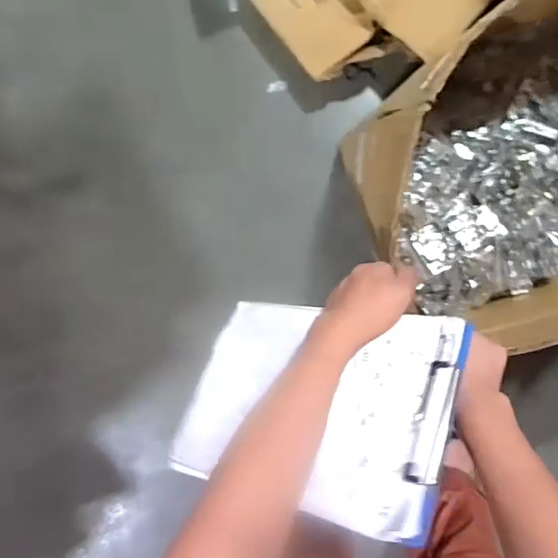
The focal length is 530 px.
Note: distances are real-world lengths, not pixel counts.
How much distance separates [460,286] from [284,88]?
0.491 meters

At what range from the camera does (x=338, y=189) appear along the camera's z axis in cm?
102.8

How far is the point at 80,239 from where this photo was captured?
109.0cm

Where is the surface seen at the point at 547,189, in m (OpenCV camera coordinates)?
(0.441, -0.146, 0.862)

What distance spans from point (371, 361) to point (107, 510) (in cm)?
83.6

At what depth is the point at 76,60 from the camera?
1.008 meters

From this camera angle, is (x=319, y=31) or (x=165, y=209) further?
(x=165, y=209)

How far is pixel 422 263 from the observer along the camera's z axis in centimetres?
82.1

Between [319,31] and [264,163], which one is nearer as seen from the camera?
[319,31]

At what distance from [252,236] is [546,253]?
53.9 cm

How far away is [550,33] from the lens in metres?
0.769

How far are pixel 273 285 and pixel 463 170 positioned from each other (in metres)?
0.425

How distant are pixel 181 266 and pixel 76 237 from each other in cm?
21.6

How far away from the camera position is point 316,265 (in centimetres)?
105.1

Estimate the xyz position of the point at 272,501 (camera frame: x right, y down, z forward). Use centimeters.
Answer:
(-0.5, 16.2, 38.0)

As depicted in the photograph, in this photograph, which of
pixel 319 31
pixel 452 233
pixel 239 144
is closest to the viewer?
pixel 452 233

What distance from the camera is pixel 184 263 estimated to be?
1093 mm

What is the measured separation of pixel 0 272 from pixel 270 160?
0.591 metres

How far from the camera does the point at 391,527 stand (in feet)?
1.444

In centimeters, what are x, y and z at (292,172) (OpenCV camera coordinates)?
(2.7, -20.6, 104.2)

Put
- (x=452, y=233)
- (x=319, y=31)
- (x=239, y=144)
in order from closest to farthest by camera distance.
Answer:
1. (x=452, y=233)
2. (x=319, y=31)
3. (x=239, y=144)

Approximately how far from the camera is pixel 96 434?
3.834 ft

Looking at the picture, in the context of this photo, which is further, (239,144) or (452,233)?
(239,144)
